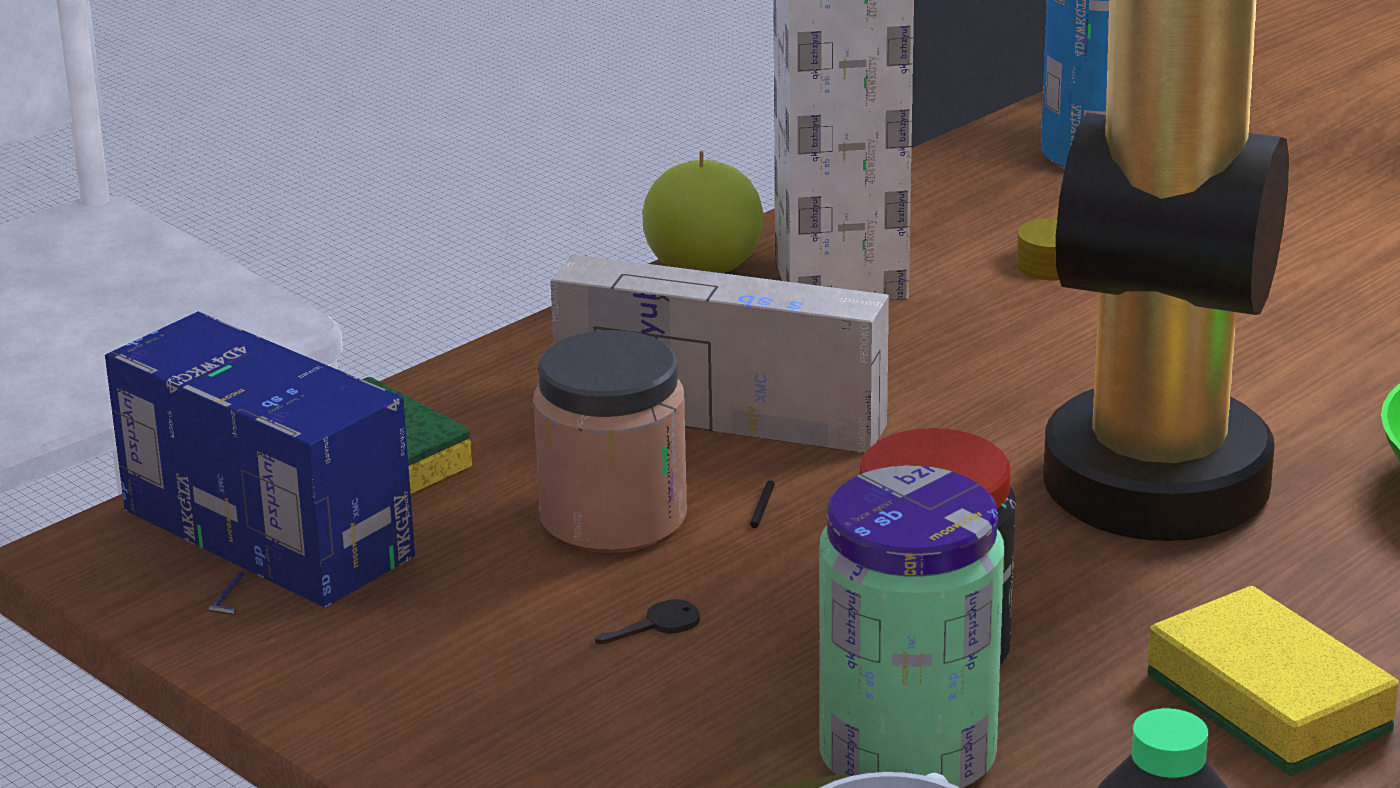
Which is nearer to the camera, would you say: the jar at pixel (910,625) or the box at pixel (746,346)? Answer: The jar
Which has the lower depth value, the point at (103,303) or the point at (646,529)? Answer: The point at (646,529)
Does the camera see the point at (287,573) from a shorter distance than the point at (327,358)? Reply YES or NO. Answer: YES
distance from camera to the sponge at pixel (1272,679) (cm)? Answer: Roughly 139 cm
